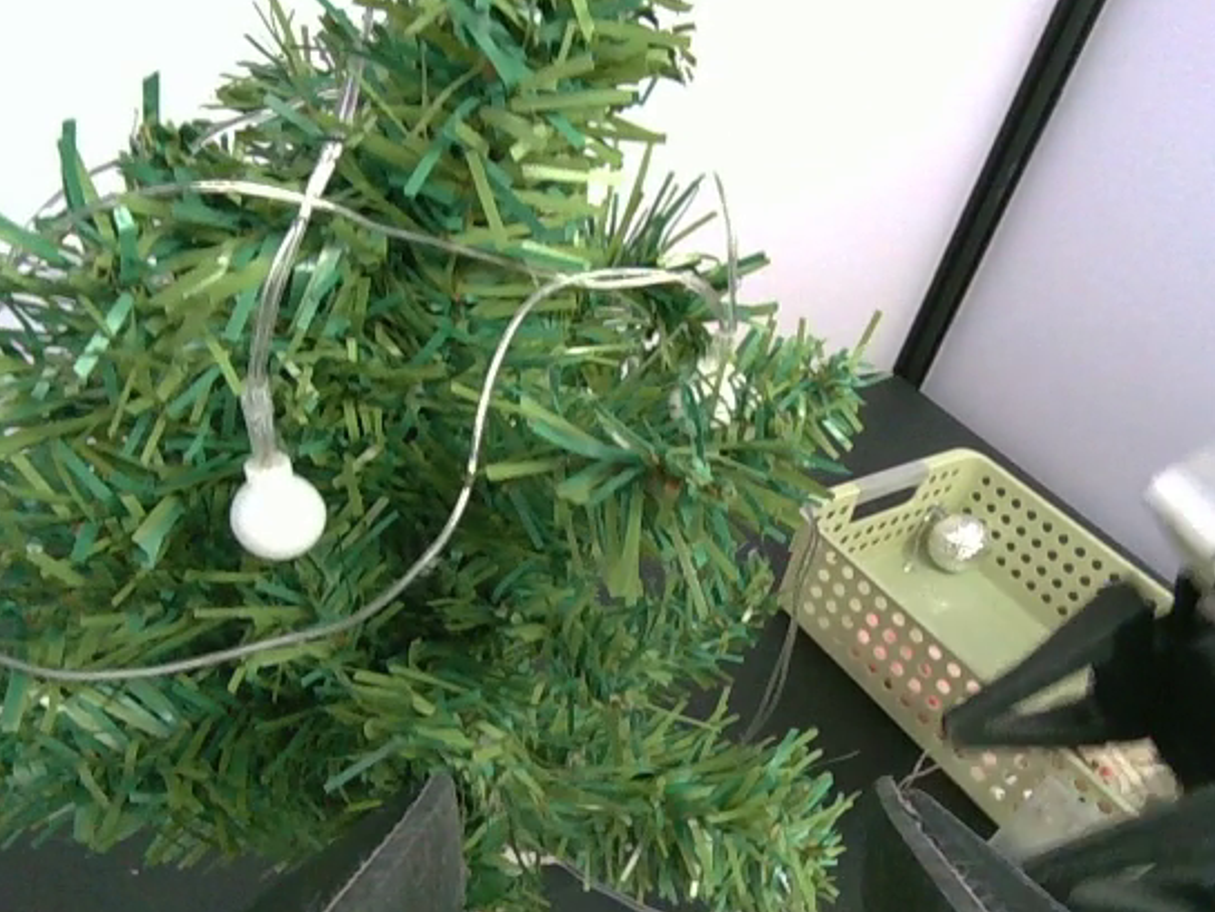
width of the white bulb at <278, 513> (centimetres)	1.5
